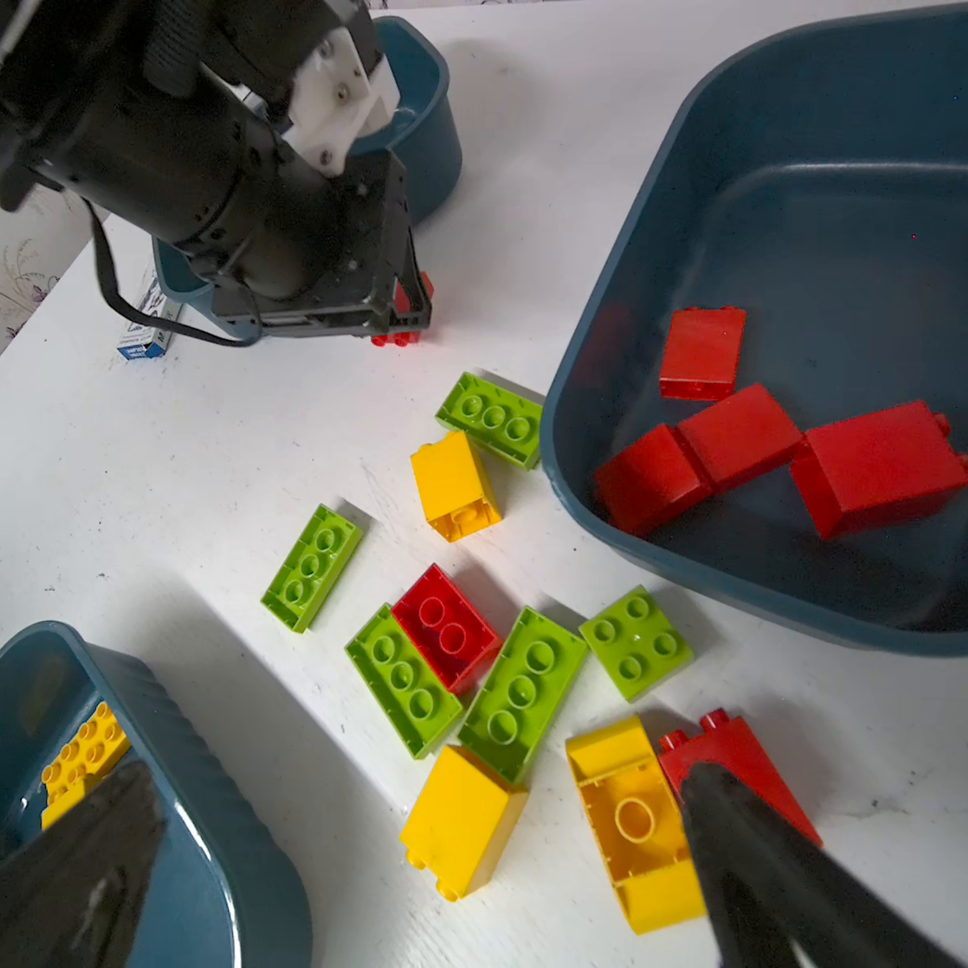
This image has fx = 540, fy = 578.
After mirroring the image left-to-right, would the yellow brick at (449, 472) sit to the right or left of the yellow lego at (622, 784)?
right

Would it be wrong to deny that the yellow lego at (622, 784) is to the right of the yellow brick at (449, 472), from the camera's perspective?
yes

